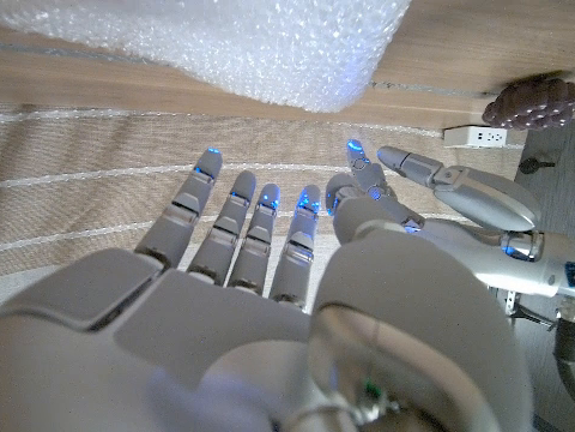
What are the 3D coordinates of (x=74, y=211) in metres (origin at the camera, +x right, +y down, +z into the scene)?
(-0.432, -0.007, 0.505)

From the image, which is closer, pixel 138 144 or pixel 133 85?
pixel 133 85

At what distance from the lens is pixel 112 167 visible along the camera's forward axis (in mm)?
518

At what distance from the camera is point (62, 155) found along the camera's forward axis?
1.594 ft

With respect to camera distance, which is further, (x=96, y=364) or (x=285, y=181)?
(x=285, y=181)

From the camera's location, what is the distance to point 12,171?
0.46 meters

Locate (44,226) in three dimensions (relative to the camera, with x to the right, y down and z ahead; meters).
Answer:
(-0.484, 0.019, 0.490)

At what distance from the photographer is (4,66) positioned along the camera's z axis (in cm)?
29.1

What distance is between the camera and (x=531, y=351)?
174.7 cm

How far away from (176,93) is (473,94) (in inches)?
18.51

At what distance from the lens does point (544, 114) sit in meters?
0.38

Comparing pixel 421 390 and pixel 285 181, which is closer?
pixel 421 390

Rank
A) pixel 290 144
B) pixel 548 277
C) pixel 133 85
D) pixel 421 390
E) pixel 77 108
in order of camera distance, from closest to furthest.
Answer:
pixel 421 390 → pixel 548 277 → pixel 133 85 → pixel 77 108 → pixel 290 144

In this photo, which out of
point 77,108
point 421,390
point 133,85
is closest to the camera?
point 421,390

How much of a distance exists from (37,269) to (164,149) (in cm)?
34.1

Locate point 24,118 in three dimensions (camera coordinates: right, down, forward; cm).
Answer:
(-48.3, -16.5, 45.4)

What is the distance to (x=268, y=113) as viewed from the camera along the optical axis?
55.7 centimetres

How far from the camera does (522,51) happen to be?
299 millimetres

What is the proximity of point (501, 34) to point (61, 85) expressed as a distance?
52.6cm

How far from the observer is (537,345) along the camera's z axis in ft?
5.65

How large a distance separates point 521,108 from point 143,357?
1.653 feet

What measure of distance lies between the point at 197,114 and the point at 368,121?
1.316 feet

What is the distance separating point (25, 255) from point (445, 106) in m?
0.85
